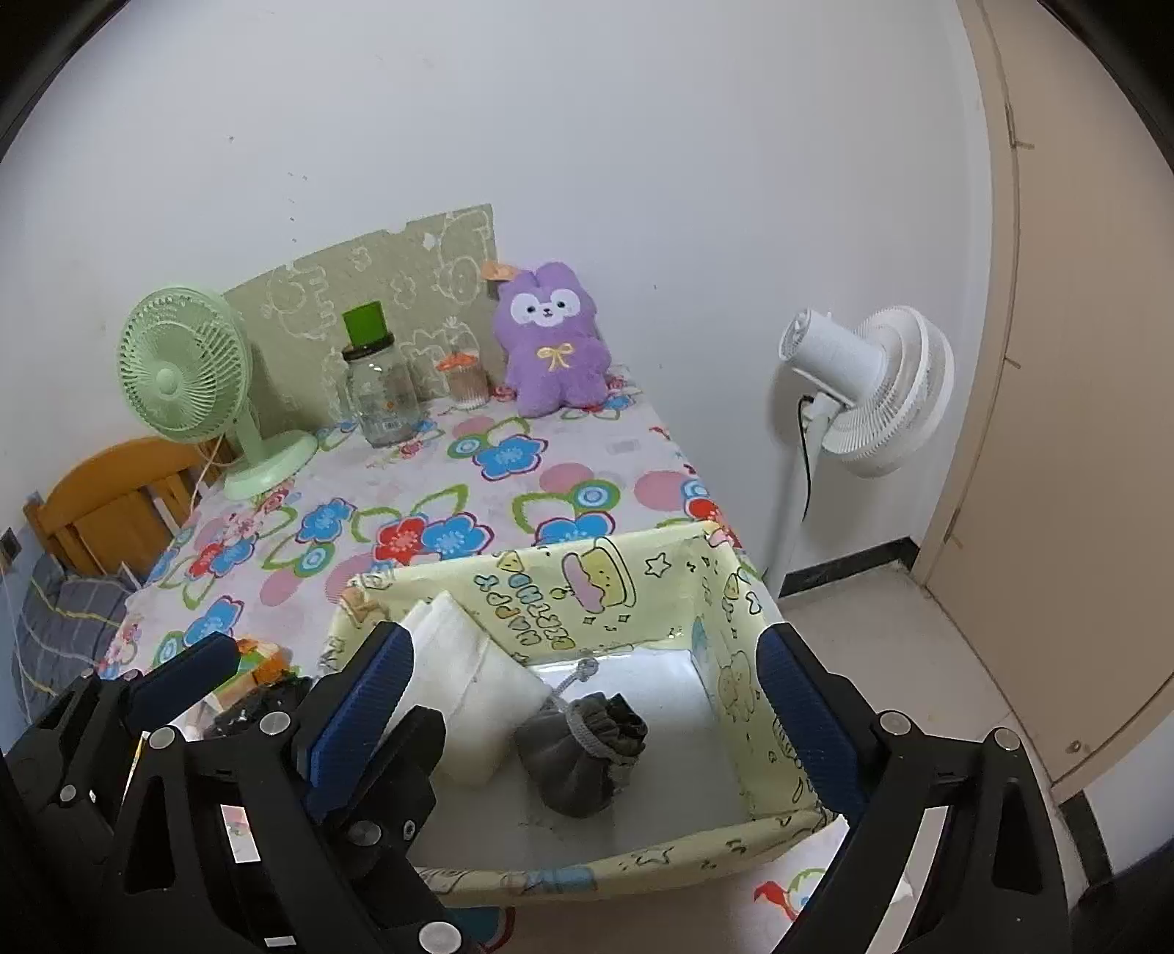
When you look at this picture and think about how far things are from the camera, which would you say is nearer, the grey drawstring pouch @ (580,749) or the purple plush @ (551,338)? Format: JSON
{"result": "grey drawstring pouch"}
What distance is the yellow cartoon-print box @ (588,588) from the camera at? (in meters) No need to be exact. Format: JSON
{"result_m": 0.22}
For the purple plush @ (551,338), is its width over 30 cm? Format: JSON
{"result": false}
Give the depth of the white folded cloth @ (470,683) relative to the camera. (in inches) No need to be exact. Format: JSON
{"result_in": 8}
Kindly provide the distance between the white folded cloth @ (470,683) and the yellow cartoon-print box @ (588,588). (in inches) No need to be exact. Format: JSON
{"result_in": 3}
